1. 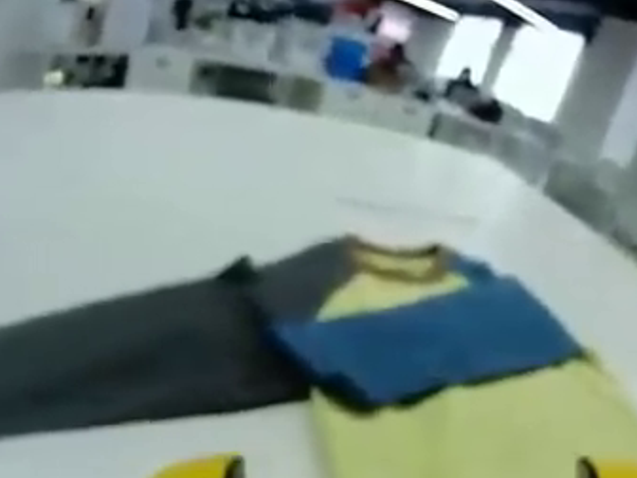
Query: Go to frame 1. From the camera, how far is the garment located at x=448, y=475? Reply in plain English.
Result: Somewhere near 204 mm.
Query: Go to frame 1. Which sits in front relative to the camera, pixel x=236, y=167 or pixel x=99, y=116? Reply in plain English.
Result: Pixel x=236, y=167 is nearer the lens.
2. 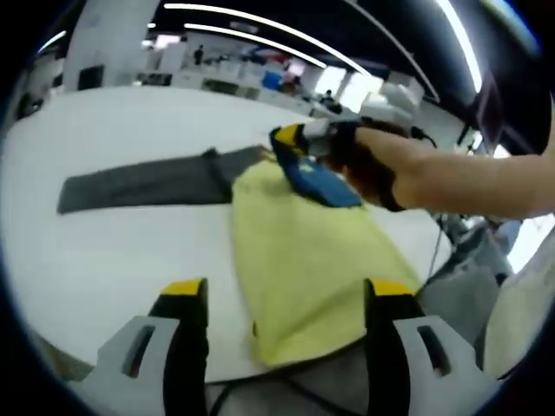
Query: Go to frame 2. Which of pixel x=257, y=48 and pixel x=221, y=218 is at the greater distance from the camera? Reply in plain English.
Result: Pixel x=257, y=48 is further away.
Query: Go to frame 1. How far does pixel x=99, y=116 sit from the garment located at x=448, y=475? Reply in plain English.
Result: About 824 mm apart.
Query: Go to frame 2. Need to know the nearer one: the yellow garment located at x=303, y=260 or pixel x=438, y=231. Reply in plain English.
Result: The yellow garment located at x=303, y=260, by the look of it.
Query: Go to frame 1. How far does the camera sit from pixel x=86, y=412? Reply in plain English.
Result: It's 198 mm away.
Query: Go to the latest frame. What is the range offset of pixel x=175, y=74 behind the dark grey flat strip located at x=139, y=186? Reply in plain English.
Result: Roughly 1297 mm farther from the camera.
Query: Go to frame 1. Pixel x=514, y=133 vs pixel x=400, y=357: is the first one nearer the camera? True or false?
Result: False.
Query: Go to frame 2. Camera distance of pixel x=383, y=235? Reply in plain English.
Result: Depth: 361 mm.
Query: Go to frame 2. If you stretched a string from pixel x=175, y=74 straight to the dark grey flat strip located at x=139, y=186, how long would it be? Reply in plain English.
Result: Around 2270 mm.
